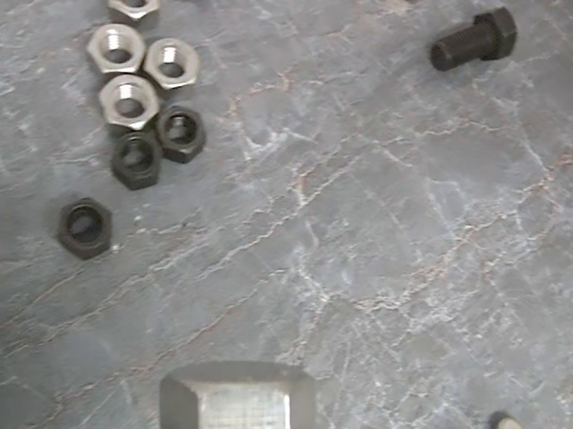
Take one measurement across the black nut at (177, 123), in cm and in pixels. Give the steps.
Actual size: about 2.5 cm
Opposite edges: (171, 104), (190, 160)
Size in the image = sqrt((190 - 171)^2 + (160 - 104)^2) = 59 px
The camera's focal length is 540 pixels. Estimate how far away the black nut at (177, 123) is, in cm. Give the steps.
Depth = focal length * actual size / size in the image = 540 * 2.5 / 59 = 22.9 cm
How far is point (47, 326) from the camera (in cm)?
21.7
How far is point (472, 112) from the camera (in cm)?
28.9
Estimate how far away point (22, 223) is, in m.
0.226
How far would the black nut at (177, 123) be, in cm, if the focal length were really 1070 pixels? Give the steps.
Depth = focal length * actual size / size in the image = 1070 * 2.5 / 59 = 45.3 cm
